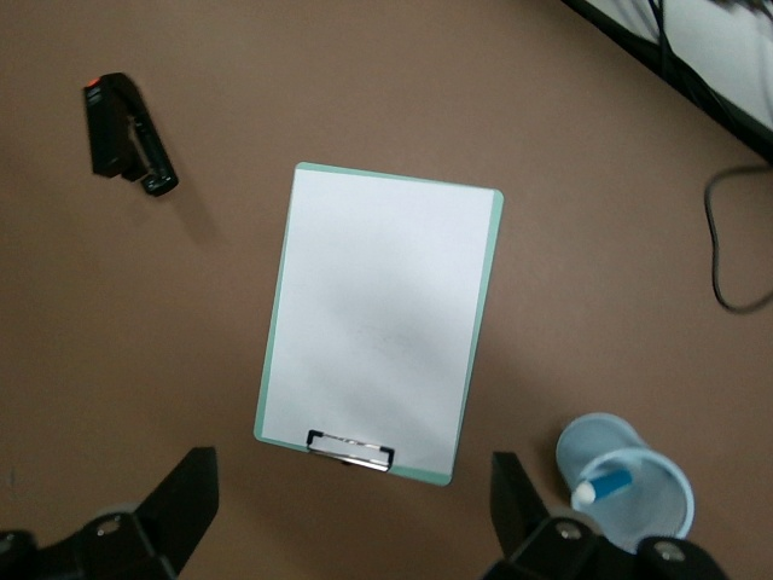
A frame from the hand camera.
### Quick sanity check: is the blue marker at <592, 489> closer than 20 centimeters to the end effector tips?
No

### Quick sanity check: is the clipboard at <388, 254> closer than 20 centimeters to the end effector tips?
No

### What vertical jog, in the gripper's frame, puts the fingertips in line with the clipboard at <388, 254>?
6.1 centimeters up

